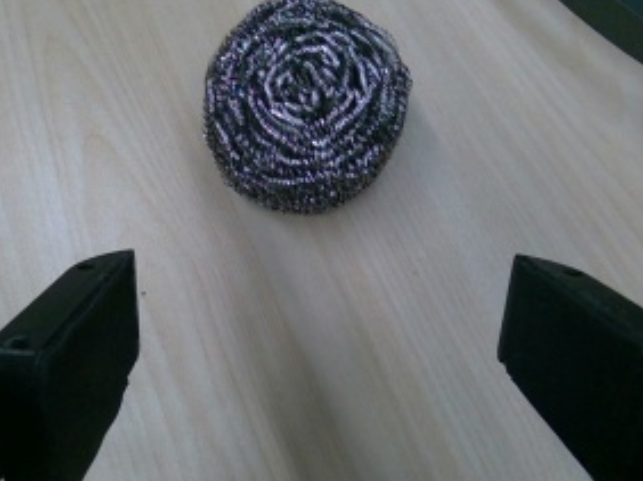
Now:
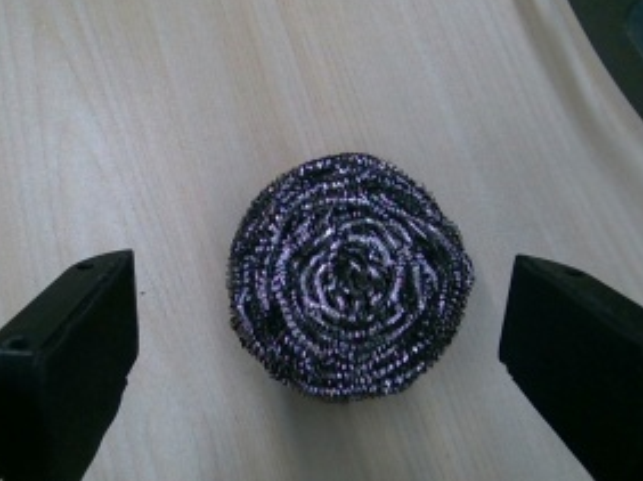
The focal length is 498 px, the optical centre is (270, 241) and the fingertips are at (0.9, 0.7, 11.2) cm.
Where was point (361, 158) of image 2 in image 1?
out of view
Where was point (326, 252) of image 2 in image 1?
[284, 61]
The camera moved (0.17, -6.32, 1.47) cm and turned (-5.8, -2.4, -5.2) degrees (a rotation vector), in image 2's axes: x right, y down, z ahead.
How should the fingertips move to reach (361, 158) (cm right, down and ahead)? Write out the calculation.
Same point in image 1: out of view, so can't triangulate
Depth by eye ≈ 11.8 cm
Right of the camera = (x - centre x) * depth / focal length = (361 - 270) * 11.8 / 498 = 2.2 cm
Down from the camera = (y - centre y) * depth / focal length = (158 - 241) * 11.8 / 498 = -2.0 cm
Offset = (right, down, depth) - fingertips = (2.2, -2.0, 11.8) - (0.9, 0.7, 11.2) = (1.3, -2.7, 0.6) cm
Is that point where the fingertips would close? no
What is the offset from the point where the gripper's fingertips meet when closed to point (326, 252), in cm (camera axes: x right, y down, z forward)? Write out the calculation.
Same point in image 1: (284, 61)
Lens distortion: small
Corrected for the turn = (284, 61) rotated by (5.8, 2.4, 5.2) degrees = (325, 4)
Disparity in y = 4 - 252 = -248 px
Pixels from centre = 4 - 241 = -237 px
Depth = (focal length * move down - pixels from centre * move ahead) / disparity = (498 * (-6.32) - (-237) * 1.47) / (-248) = (-3147.36 - (-348.39)) / (-248) = -2798.97 / (-248) = 11.3 cm
Right of the camera = (x - centre x) * depth / focal length = (326 - 270) * 11.3 / 498 = 1.3 cm
Down from the camera = (y - centre y) * depth / focal length = (252 - 241) * 11.3 / 498 = 0.2 cm
Offset = (right, down, depth) - fingertips = (1.3, 0.2, 11.3) - (0.9, 0.7, 11.2) = (0.4, -0.5, 0.1) cm
Is that point where the fingertips would close? yes
